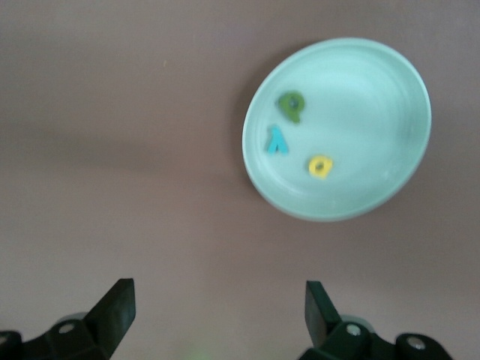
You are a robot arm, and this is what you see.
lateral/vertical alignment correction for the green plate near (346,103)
12.5 cm to the right, 12.6 cm up
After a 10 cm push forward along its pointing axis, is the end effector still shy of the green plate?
yep
